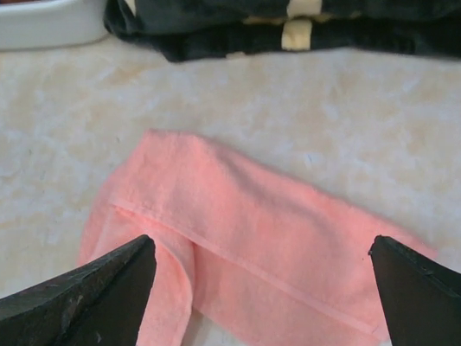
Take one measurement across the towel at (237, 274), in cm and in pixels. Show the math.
Physical span ≈ 29.8 cm
Edge pixels: (92, 208), (382, 341)
Span in the image = √((382 - 92)² + (341 - 208)²) = 319 px
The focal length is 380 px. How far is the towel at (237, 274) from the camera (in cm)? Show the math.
Distance = focal length × physical span / span in the image = 380 × 29.8 / 319 = 35.5 cm
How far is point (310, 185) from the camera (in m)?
0.358
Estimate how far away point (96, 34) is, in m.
0.452
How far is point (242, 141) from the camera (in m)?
0.386
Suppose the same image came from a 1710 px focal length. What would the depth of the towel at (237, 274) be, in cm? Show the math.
Distance = focal length × physical span / span in the image = 1710 × 29.8 / 319 = 159.7 cm
